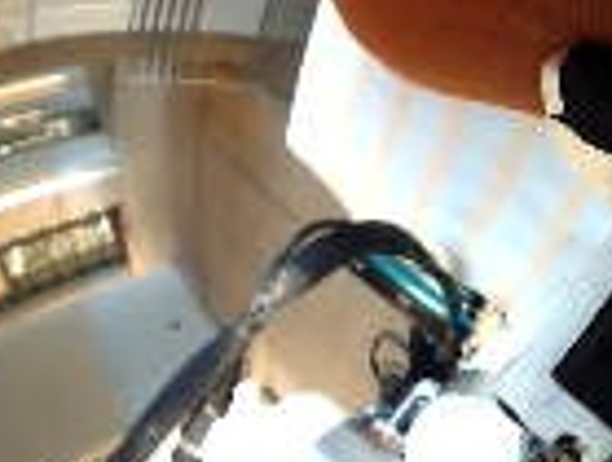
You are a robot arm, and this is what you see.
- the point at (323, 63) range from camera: 41 cm
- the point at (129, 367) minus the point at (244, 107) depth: 108 cm
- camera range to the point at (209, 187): 285 cm
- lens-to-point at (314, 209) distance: 179 cm
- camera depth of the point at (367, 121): 37 cm
